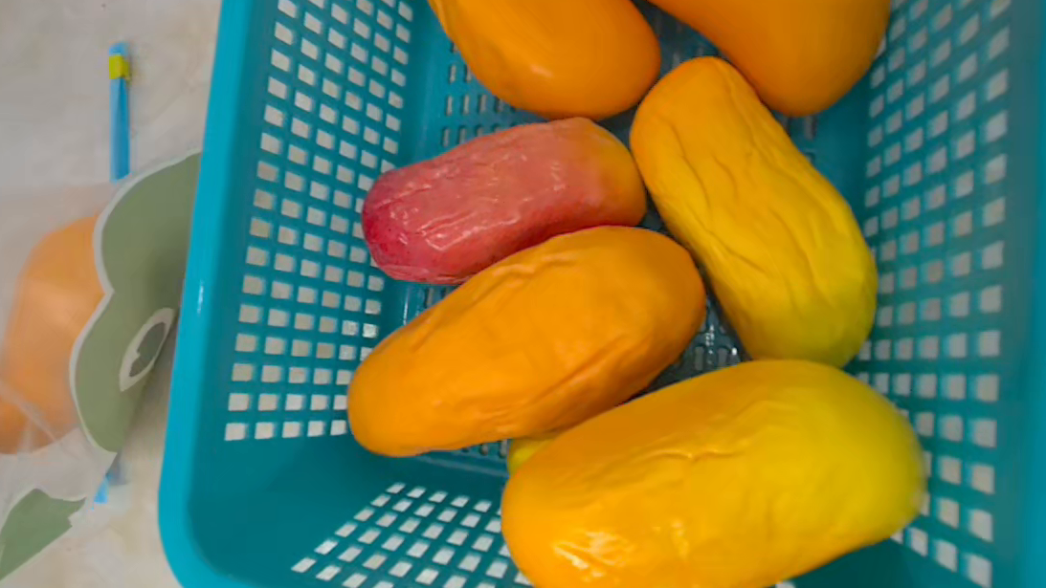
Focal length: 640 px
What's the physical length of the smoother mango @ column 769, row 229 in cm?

11.1 cm

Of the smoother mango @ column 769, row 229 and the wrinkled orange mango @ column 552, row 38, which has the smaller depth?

The smoother mango

